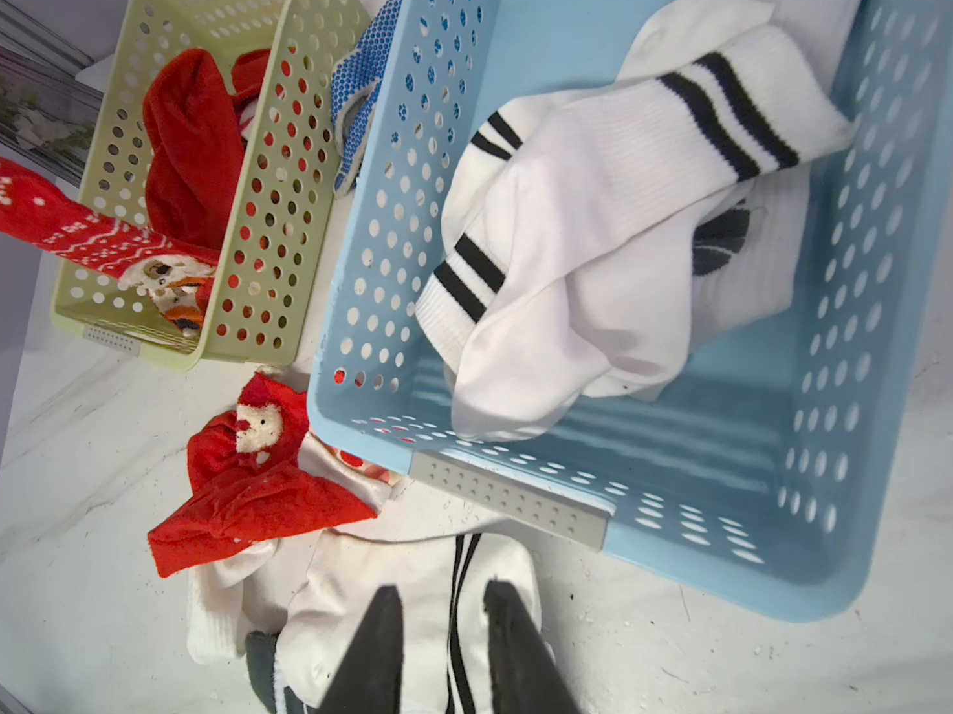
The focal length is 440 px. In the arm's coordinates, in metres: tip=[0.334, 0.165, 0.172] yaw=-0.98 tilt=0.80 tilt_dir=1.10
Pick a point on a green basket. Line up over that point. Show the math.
Green basket: at (307, 19)
Where the gripper would land: (573, 525)
Gap right in the image ≈ -0.141 m
Gap up in the image ≈ 0.294 m
Image right, in the arm's axes = (cos(yaw), sin(yaw)) = (cos(-0.98), sin(-0.98)) = (0.557, -0.830)
Image up, in the arm's axes = (-sin(yaw), cos(yaw)) = (0.830, 0.557)
Move = gap right × image right + gap up × image up = -0.141 × (0.557, -0.830) + 0.294 × (0.830, 0.557) = (0.165, 0.281) m
Target = tip + move = (0.334, 0.165) + (0.165, 0.281) = (0.499, 0.446) m
Distance to move = √(0.165² + 0.281²) = 0.326 m
Lined up to begin with (within 0.02 m)? 0.326 ≥ 0.02, so no
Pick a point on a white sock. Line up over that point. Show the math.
White sock: at (432, 569)
Where the gripper would land: (573, 525)
Gap right in the image ≈ -0.083 m
Gap up in the image ≈ -0.029 m
Image right, in the arm's axes = (cos(yaw), sin(yaw)) = (cos(-0.98), sin(-0.98)) = (0.557, -0.830)
Image up, in the arm's axes = (-sin(yaw), cos(yaw)) = (0.830, 0.557)
Move = gap right × image right + gap up × image up = -0.083 × (0.557, -0.830) + (-0.029) × (0.830, 0.557) = (-0.070, 0.053) m
Target = tip + move = (0.334, 0.165) + (-0.070, 0.053) = (0.264, 0.218) m
Distance to move = √((-0.070)² + 0.053²) = 0.088 m
Lined up to begin with (within 0.02 m)? 0.088 ≥ 0.02, so no
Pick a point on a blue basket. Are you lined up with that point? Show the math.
Blue basket: at (730, 483)
Where the gripper would land: (573, 525)
Gap right in the image ≈ 0.072 m
Gap up in the image ≈ 0.021 m
Image right, in the arm's axes = (cos(yaw), sin(yaw)) = (cos(-0.98), sin(-0.98)) = (0.557, -0.830)
Image up, in the arm's axes = (-sin(yaw), cos(yaw)) = (0.830, 0.557)
Move = gap right × image right + gap up × image up = 0.072 × (0.557, -0.830) + 0.021 × (0.830, 0.557) = (0.058, -0.048) m
Target = tip + move = (0.334, 0.165) + (0.058, -0.048) = (0.392, 0.117) m
Distance to move = √(0.058² + (-0.048)²) = 0.075 m
Lined up (within 0.02 m)? 0.075 ≥ 0.02, so no
